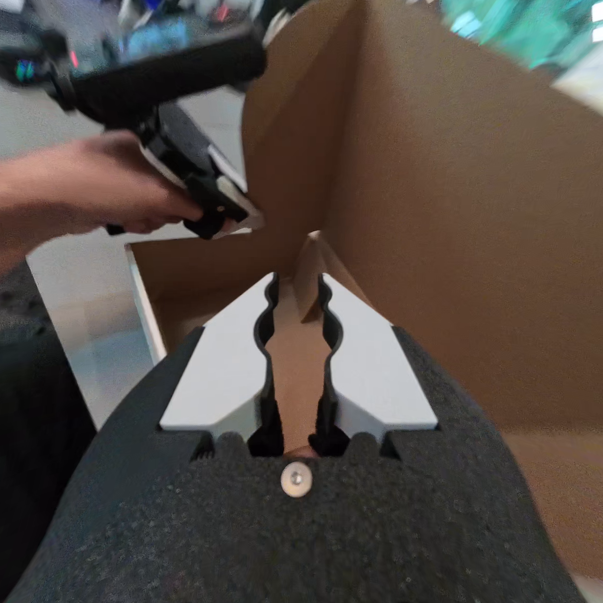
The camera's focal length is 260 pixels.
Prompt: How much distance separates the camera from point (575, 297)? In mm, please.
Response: 151 millimetres.

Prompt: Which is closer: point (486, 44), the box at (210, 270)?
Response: That's point (486, 44).

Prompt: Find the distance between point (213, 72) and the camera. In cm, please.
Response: Estimated at 16 centimetres.

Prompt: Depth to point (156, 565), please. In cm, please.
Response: Its depth is about 4 centimetres.

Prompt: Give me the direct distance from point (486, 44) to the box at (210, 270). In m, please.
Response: Somewhere around 0.31 metres.

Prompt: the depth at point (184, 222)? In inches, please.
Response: 9 inches from the camera.

